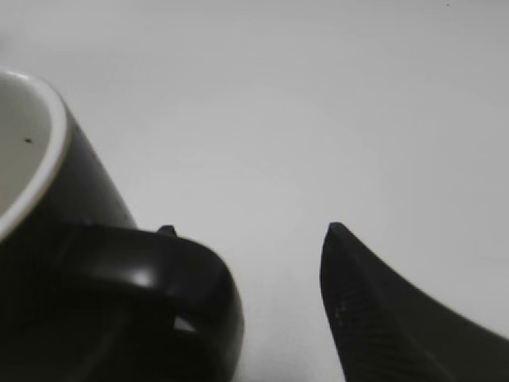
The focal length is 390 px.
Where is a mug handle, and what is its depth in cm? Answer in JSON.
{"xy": [165, 270], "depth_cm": 6.9}
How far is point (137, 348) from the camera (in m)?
0.08
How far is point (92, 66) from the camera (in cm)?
25.5
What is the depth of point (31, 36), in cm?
28.5
